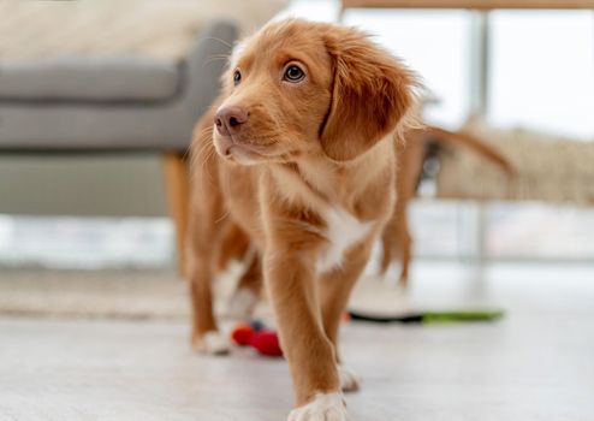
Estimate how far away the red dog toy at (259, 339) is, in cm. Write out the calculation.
Edge pixels: (230, 332), (282, 352)
True size ≈ 4.8 cm
Apparent size = √((282 − 230)² + (352 − 332)²) = 56 px
Focal length ≈ 1750 px
Depth = focal length × true size / apparent size = 1750 × 4.8 / 56 = 150.0 cm
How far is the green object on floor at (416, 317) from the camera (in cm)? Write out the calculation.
Edge pixels: (348, 317), (502, 316)
True size ≈ 15.0 cm
Apparent size = √((502 − 348)² + (317 − 316)²) = 154 px
Depth = focal length × true size / apparent size = 1750 × 15.0 / 154 = 170.5 cm
